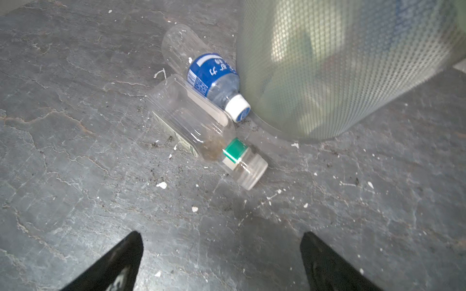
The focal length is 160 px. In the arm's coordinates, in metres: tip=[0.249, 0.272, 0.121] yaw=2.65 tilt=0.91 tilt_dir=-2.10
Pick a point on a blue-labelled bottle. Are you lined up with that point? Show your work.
Blue-labelled bottle: pixel (211, 76)
Going straight down, the gripper lands at: (216, 233)
Gap right in the image ≈ -0.010 m
Gap up in the image ≈ 0.171 m
Image right, in the arm's axes = (cos(yaw), sin(yaw)) = (cos(2.65), sin(2.65)) = (-0.882, 0.472)
Image up, in the arm's axes = (-sin(yaw), cos(yaw)) = (-0.472, -0.882)
Move = gap right × image right + gap up × image up = -0.010 × (-0.882, 0.472) + 0.171 × (-0.472, -0.882) = (-0.072, -0.156) m
Goal = tip + move = (0.249, 0.272) + (-0.072, -0.156) = (0.177, 0.116) m
Length of the move = √((-0.072)² + (-0.156)²) = 0.172 m
Lined up (within 0.02 m)? 0.172 ≥ 0.02, so no
